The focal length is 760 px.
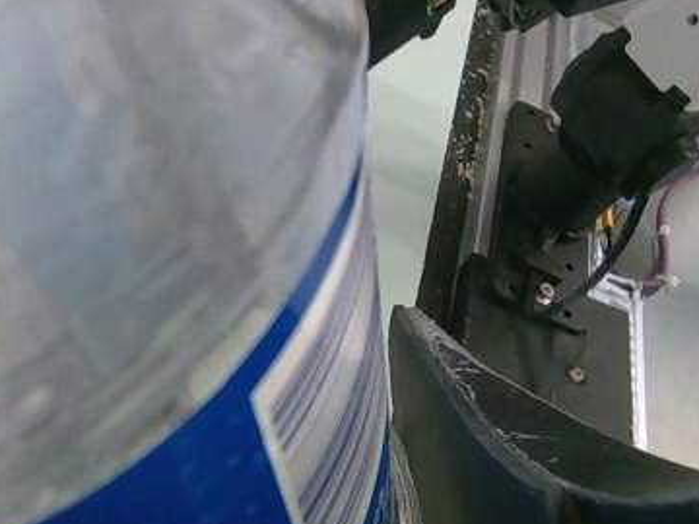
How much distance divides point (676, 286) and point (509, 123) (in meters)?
0.169

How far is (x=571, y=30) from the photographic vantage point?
2.379 ft

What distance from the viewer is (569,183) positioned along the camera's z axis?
0.515m

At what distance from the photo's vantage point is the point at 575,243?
0.545m

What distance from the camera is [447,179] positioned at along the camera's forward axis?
21.90 inches

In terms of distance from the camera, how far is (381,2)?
20.8cm

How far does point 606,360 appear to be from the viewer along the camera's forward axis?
0.504 meters

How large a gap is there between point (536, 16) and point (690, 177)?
0.500 m

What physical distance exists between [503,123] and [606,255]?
0.136 metres

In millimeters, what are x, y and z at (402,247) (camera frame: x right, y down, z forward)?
(33, -10, 493)

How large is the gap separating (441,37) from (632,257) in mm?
234

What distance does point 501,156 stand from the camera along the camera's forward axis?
0.576m

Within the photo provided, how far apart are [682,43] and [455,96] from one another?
0.688ft

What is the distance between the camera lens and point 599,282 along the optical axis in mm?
527

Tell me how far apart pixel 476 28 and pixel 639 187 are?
0.870ft

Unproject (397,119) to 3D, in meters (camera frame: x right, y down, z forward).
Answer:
(0.034, -0.105, 0.560)

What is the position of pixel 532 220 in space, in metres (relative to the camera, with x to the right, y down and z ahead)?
(0.126, -0.029, 0.539)

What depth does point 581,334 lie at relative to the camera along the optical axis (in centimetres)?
50.7
